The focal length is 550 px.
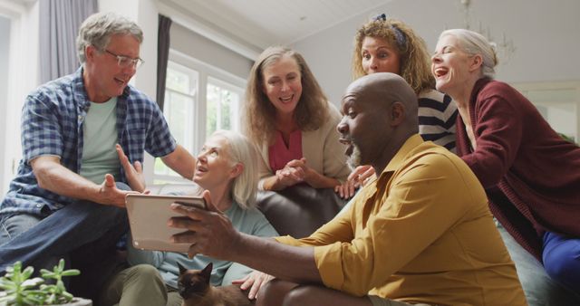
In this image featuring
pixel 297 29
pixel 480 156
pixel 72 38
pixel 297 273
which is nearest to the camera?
pixel 297 273

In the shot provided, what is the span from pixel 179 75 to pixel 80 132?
4477 millimetres

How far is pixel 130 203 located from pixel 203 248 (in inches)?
10.2

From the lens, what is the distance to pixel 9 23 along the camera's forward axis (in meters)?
4.61

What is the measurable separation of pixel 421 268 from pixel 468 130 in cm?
83

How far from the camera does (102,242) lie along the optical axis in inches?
81.3

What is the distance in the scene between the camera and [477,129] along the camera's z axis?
1782mm

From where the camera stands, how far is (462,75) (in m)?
1.96

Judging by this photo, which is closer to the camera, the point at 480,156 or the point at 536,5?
the point at 480,156

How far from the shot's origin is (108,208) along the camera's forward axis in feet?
6.38

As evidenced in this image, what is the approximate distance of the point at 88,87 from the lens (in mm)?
2242

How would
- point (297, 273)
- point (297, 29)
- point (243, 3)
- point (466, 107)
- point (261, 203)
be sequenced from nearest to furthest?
point (297, 273) < point (466, 107) < point (261, 203) < point (243, 3) < point (297, 29)

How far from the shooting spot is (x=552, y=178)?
1.77 m

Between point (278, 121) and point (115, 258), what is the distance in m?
1.03

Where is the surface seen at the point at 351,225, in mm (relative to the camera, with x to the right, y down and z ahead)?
(179, 213, 1597)

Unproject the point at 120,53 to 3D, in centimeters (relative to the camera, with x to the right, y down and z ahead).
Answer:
(-68, -40, 219)

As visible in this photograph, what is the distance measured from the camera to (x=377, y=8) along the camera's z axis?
8156mm

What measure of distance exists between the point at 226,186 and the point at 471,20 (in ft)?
19.8

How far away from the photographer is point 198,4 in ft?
20.0

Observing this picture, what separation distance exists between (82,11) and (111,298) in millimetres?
3467

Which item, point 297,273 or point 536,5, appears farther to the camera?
point 536,5

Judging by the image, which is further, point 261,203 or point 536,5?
point 536,5

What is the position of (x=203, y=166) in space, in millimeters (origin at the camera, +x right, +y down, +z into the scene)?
(-378, 57, 2387)
